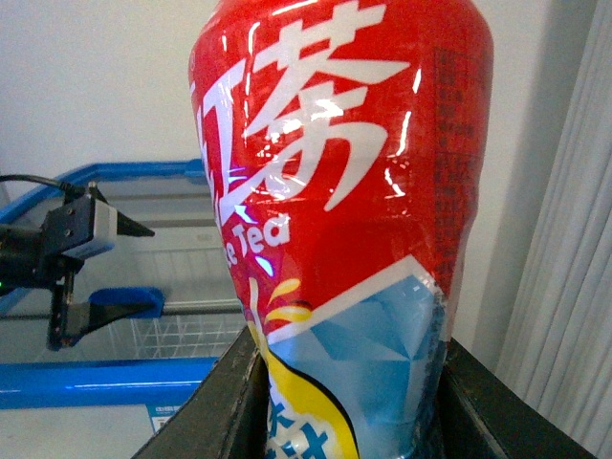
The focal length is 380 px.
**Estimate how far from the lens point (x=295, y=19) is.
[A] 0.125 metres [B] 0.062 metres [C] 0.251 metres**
[B]

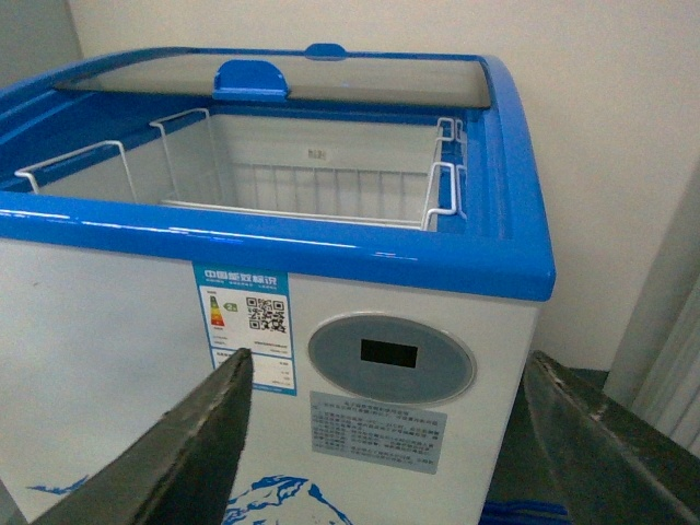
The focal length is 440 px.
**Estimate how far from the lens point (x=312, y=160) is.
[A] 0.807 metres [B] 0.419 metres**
[A]

